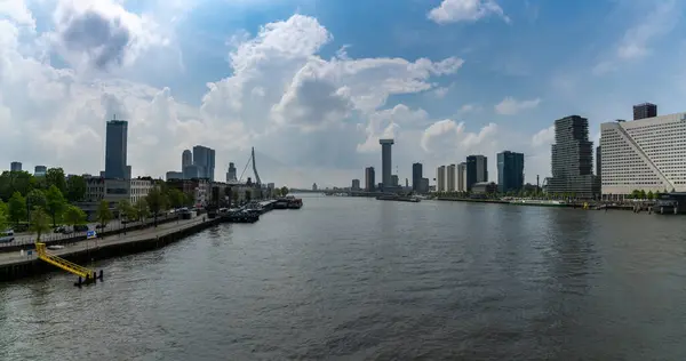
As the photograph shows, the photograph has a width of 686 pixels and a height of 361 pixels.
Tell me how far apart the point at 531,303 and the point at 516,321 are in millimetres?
3808

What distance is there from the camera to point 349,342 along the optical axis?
19.2 metres

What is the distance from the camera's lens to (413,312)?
912 inches

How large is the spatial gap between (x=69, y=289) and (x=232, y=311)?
11840mm

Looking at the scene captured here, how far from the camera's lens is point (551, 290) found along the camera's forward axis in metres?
28.0

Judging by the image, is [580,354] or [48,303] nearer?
[580,354]

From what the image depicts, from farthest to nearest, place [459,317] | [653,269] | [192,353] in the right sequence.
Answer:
[653,269], [459,317], [192,353]

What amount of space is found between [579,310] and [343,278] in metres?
14.7

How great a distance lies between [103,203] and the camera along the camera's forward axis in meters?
51.0

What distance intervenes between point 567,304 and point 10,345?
1057 inches

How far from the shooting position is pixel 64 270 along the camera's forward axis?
32.8m

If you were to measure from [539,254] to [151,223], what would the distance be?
5033cm

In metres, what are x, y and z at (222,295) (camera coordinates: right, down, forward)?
(-7.24, 6.90, 27.02)

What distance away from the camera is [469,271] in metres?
33.7

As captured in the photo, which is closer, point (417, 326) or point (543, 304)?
point (417, 326)

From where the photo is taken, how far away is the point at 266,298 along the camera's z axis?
26125 millimetres

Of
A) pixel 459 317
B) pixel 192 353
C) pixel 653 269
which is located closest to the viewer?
pixel 192 353

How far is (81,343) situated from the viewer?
1886 cm

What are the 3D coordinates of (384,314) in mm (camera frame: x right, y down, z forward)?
(2121, 6827, 22859)

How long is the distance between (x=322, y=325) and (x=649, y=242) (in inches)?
1825

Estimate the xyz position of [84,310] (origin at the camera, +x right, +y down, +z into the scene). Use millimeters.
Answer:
(-13456, 6743, 23375)

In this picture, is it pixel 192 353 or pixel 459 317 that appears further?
pixel 459 317

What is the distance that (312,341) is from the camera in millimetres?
19359
